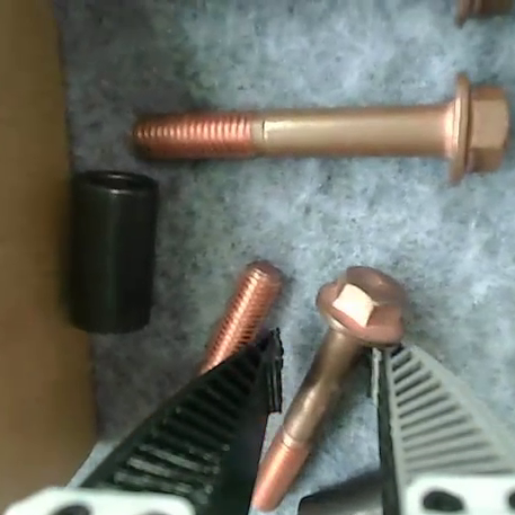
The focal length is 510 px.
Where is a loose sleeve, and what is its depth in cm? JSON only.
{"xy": [114, 251], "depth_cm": 11.1}
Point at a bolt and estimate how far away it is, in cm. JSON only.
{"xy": [334, 373], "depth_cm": 12.0}
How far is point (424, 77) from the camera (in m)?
0.103
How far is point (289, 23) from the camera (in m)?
0.103
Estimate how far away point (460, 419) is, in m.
0.091
